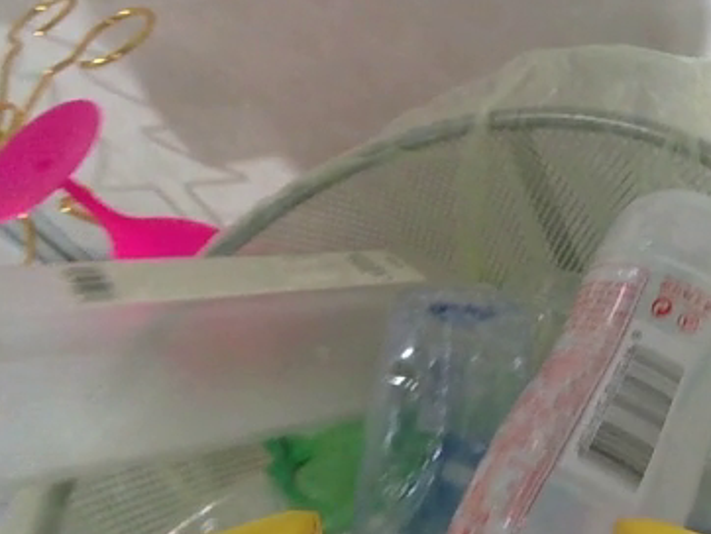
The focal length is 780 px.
distance from camera to pixel <480, 360>: 257 millimetres
the red-labelled bottle near <621, 370> depth estimate: 177 millimetres
pixel <545, 238> range from camera: 328 millimetres
estimated depth of pixel <220, 275>: 277 millimetres
measured distance the pink goblet near <52, 163> to the red-labelled bottle near <621, 370>: 293 millimetres
